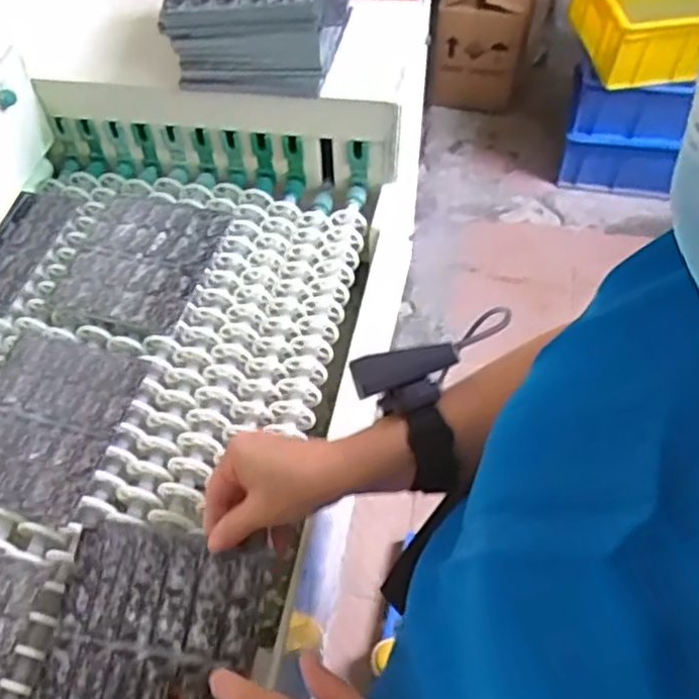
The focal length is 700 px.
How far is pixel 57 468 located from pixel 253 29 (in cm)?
44.0

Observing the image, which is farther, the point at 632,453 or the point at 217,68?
the point at 217,68

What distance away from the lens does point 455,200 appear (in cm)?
210.0

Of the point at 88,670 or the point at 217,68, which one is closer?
the point at 88,670

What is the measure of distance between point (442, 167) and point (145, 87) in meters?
1.516

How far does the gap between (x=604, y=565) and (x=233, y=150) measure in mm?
655

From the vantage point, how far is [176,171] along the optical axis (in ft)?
2.716

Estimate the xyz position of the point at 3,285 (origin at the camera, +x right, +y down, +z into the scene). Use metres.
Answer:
(-0.364, -0.068, 0.700)

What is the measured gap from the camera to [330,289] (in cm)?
70.6

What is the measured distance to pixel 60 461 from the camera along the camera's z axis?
575 mm

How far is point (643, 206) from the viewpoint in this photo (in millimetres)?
2052

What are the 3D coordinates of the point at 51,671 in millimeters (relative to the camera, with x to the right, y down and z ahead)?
(-209, 225, 462)

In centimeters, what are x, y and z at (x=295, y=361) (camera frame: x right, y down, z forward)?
(-5.1, 1.1, 64.2)

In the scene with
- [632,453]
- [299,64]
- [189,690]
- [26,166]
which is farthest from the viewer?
[26,166]

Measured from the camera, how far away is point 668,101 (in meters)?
1.862

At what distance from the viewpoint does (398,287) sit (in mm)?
1102

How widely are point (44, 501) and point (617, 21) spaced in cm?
167.9

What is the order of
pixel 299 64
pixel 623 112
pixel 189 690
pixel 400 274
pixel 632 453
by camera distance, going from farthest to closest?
pixel 623 112, pixel 400 274, pixel 299 64, pixel 189 690, pixel 632 453

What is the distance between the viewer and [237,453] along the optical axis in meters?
0.481

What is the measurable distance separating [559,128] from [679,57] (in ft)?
1.680

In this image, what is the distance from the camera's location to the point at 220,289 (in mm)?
702

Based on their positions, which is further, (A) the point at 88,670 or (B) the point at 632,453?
(A) the point at 88,670

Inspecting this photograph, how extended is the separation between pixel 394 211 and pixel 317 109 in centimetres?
32.1
